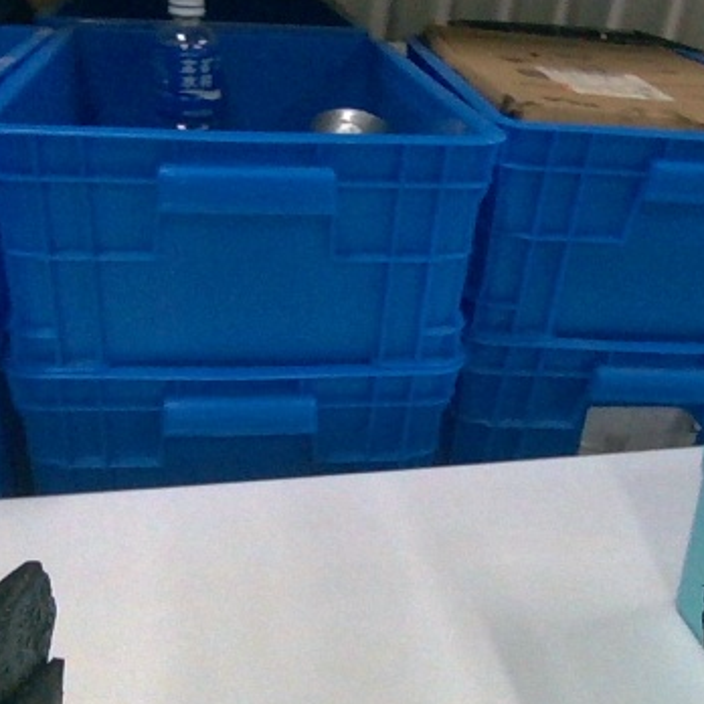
Query: Which way must you shift to be aligned with the blue box @ 257,241: left or right? Return JSON.
Result: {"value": "left"}
Query: How far is the blue box @ 257,241 in front of your fingers, counting only the gripper's forward direction? Answer in mm. Return JSON.
Result: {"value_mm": 405}
